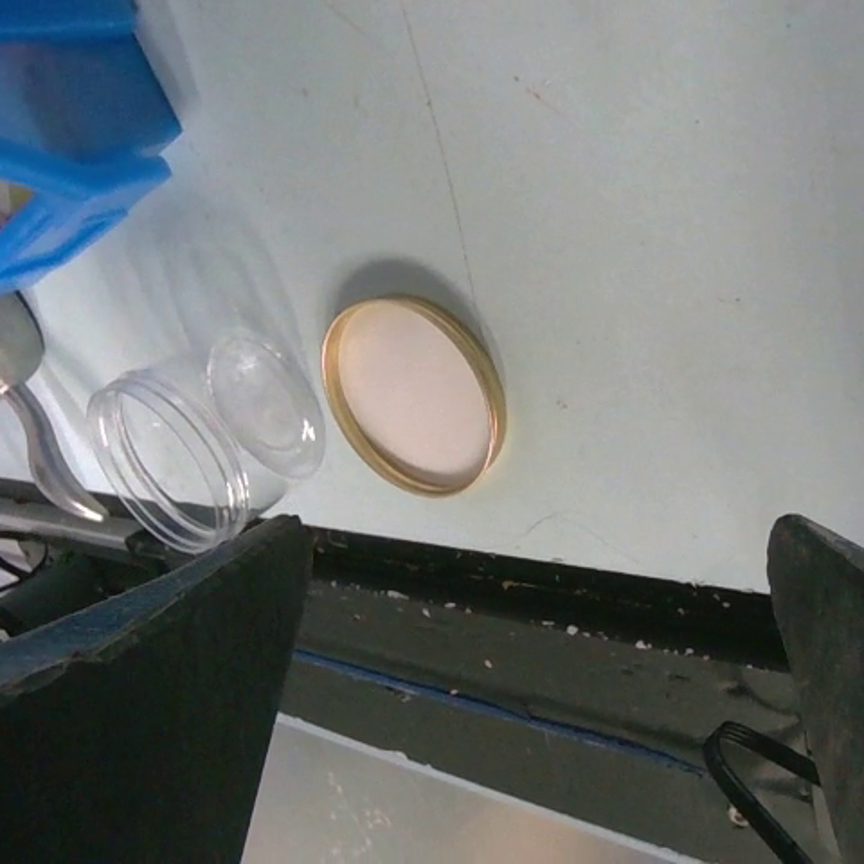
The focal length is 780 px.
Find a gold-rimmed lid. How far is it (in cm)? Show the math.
Location: (407, 369)
Endpoints: (368, 301), (462, 488)
Size in the image = sqrt((462 - 368)**2 + (488 - 301)**2) = 209 px
True size ~ 8.3 cm
Distance = focal length * true size / size in the image = 780 * 8.3 / 209 = 31.0 cm
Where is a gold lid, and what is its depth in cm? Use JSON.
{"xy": [387, 467], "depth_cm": 33.4}
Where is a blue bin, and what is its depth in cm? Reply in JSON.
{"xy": [9, 89], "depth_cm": 26.4}
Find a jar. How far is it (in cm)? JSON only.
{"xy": [206, 423], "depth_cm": 31.8}
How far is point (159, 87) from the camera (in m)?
0.314
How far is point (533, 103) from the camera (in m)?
0.235
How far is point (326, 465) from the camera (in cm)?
37.0
